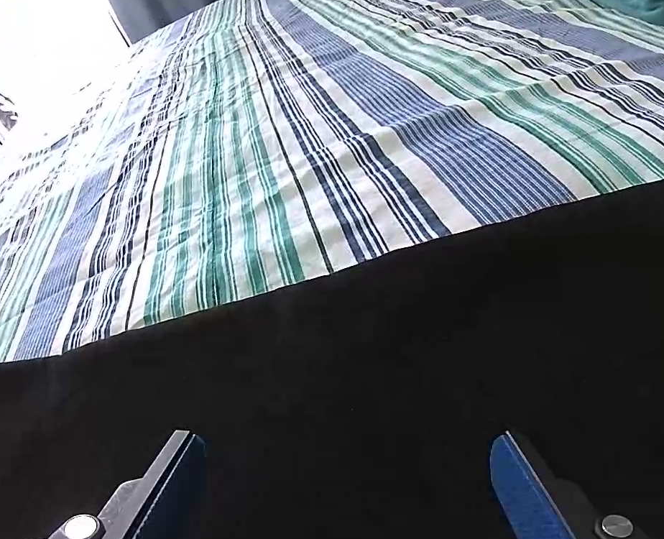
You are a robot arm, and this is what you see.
What is the true 3D distance from the spot at x=177, y=10 to the spot at x=112, y=71?
A: 30 inches B: 45 inches C: 67 inches
B
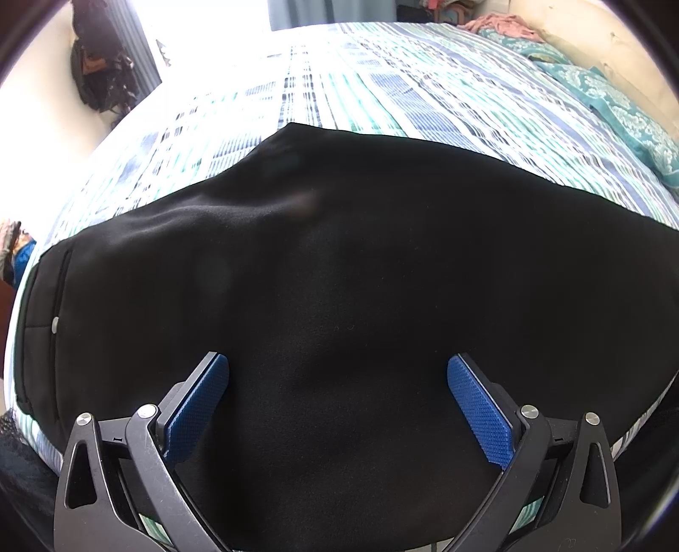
What is the true 3D distance from the spot at x=214, y=329 to the spot at x=310, y=367?
A: 1 inch B: 2 inches
B
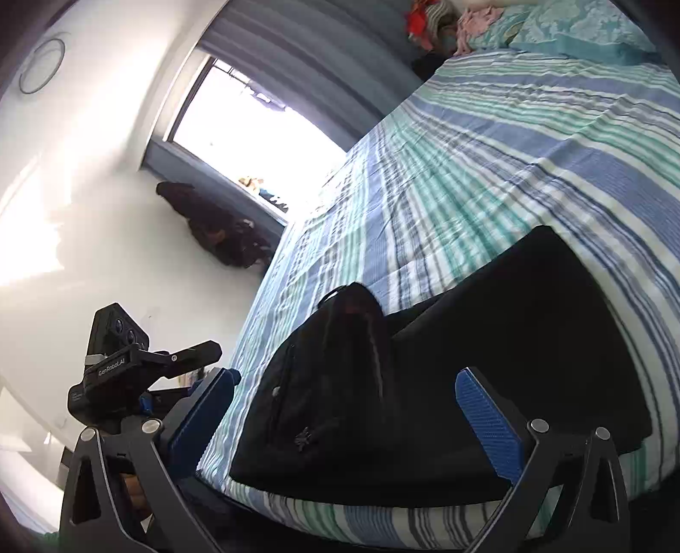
What is the true 3D distance from the spot at x=429, y=277 to the spot at x=486, y=241?
A: 1 inch B: 3 inches
B
